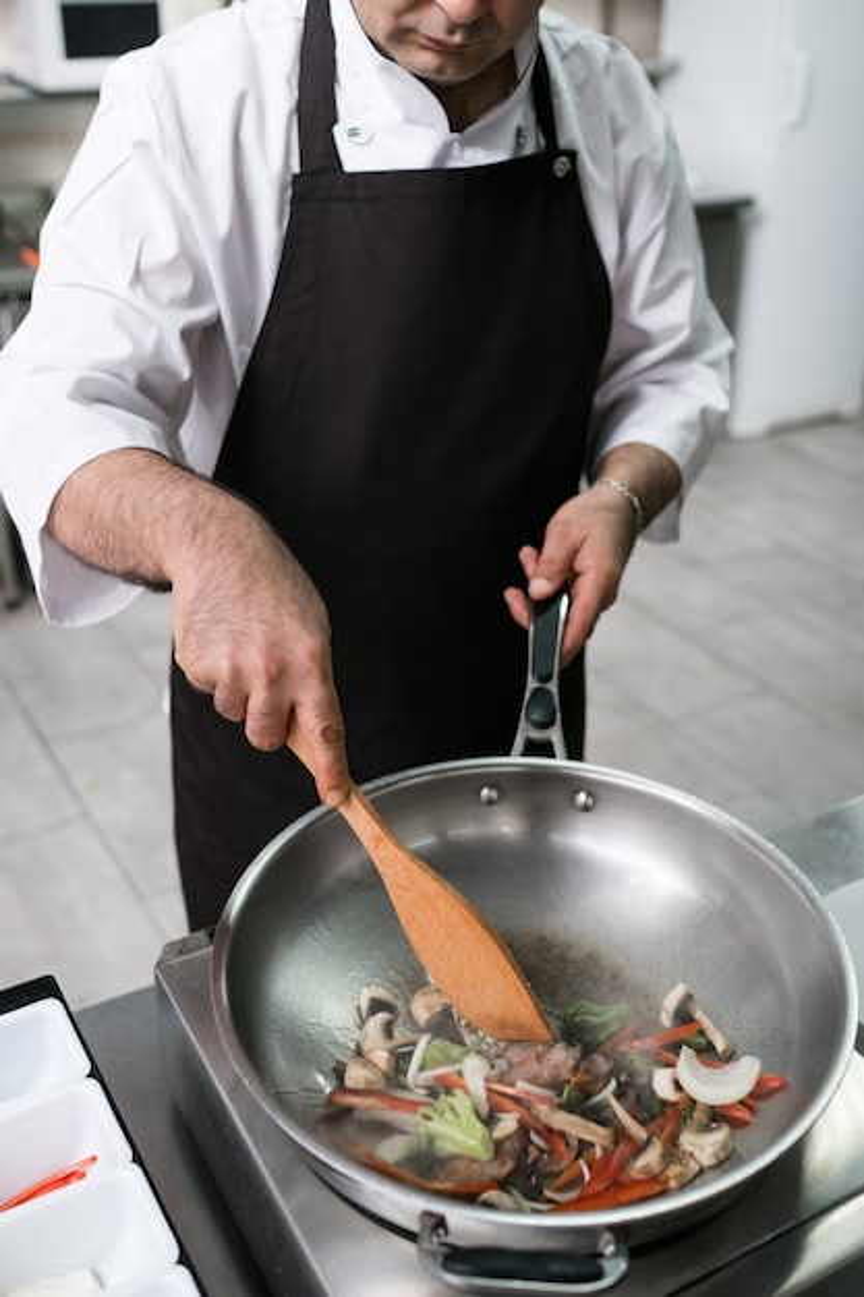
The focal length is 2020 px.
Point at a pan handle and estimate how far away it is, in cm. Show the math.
Pixel: (521, 1264)
Endpoints: (421, 1256), (624, 1273)
Span in pixels = sqrt((624 - 421)^2 + (1273 - 1256)^2) = 204 px
True span: about 9.6 cm
Depth = focal length * true span / span in pixels = 2020 * 9.6 / 204 = 95.1 cm
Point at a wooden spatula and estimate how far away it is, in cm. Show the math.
Pixel: (444, 927)
Endpoints: (291, 724), (531, 1039)
Span in pixels = sqrt((531 - 291)^2 + (1039 - 724)^2) = 396 px
True span: about 22.5 cm
Depth = focal length * true span / span in pixels = 2020 * 22.5 / 396 = 114.8 cm
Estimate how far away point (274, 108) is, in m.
1.41
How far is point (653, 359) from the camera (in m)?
1.65
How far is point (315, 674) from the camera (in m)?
1.11
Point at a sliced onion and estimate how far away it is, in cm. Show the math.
Pixel: (717, 1078)
Endpoints: (678, 1074), (757, 1080)
Span in pixels = sqrt((757 - 678)^2 + (1080 - 1074)^2) = 79 px
True span: about 4.3 cm
Depth = focal length * true span / span in pixels = 2020 * 4.3 / 79 = 109.9 cm
